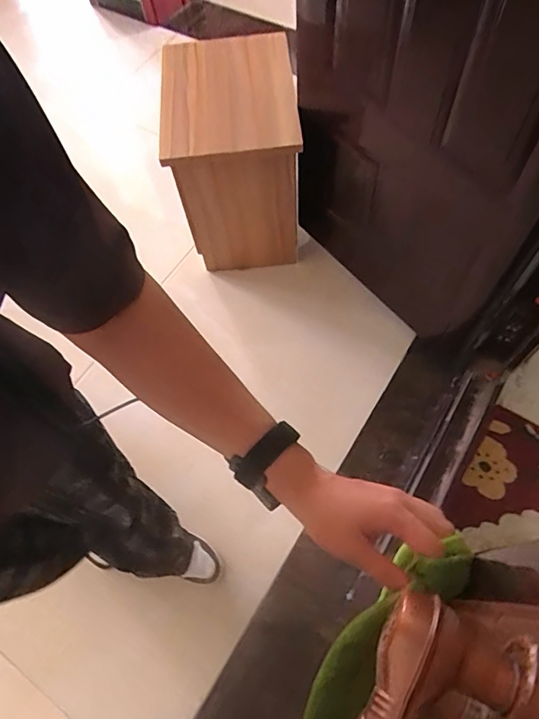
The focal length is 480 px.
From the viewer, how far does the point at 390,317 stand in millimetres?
1459

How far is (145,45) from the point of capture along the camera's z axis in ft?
7.59

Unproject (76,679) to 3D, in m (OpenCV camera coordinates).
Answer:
(-0.446, 0.740, 1.106)

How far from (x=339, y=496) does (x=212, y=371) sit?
0.489 ft

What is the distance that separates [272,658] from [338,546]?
0.94 meters

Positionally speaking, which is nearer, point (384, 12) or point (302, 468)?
point (302, 468)

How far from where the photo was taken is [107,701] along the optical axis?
107.7cm

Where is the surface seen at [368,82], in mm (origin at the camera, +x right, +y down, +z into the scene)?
(218, -607, 1048)

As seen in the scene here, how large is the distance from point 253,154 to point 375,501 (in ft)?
3.49

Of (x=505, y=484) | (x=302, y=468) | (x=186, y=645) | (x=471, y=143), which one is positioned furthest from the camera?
(x=505, y=484)

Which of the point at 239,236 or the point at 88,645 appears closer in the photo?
the point at 88,645

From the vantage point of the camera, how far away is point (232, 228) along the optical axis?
1442mm

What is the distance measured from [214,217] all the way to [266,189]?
0.17 meters

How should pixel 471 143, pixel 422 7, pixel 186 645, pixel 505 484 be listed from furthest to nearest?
1. pixel 505 484
2. pixel 186 645
3. pixel 471 143
4. pixel 422 7

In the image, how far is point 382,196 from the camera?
1.21 meters

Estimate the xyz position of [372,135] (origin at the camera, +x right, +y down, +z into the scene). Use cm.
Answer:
(23.9, -51.9, 110.6)

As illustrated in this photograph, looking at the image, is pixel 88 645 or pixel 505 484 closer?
pixel 88 645

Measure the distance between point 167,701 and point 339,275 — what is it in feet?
3.97

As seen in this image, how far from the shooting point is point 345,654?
339mm

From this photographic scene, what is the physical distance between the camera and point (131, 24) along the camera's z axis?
2301 millimetres

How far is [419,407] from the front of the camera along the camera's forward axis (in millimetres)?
1374

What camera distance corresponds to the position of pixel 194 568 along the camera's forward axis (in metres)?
1.17

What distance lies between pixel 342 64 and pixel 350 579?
1207 mm
